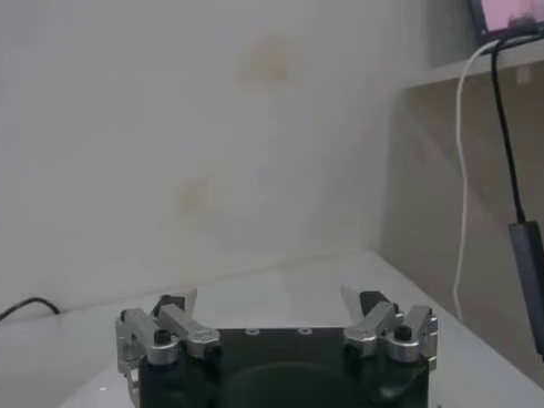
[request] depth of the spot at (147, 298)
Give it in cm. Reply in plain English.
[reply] The depth is 57.4 cm.
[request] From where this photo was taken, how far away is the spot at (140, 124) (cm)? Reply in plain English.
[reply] Roughly 54.1 cm from the viewpoint.
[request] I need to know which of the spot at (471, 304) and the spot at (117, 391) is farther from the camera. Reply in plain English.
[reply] The spot at (471, 304) is further away.
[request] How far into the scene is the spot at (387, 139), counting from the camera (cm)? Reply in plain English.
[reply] It's 60.5 cm away.
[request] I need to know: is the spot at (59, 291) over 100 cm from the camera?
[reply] Nope
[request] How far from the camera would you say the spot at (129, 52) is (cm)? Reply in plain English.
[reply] That's 52.2 cm.
